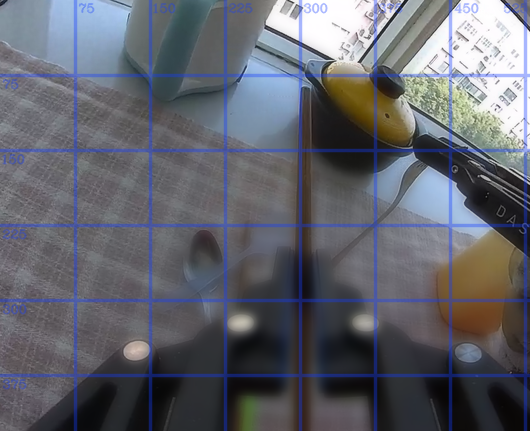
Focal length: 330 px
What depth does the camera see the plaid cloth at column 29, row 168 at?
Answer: Around 24.3 centimetres.
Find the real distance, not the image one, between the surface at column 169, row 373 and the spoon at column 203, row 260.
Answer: Around 20.2 centimetres.
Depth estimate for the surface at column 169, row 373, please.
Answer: Around 7.2 centimetres.
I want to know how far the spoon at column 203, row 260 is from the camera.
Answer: Around 27.2 centimetres.
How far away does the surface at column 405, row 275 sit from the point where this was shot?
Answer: Around 36.8 centimetres.
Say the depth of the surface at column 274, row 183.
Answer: Around 36.0 centimetres.
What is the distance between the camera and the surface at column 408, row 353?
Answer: Around 6.7 centimetres.
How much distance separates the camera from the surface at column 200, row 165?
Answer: Around 32.9 centimetres.
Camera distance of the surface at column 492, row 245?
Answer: Around 30.7 centimetres.
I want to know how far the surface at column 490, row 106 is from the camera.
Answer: Around 54.8 centimetres.
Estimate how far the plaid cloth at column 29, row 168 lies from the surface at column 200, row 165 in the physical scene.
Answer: Around 17.1 centimetres.
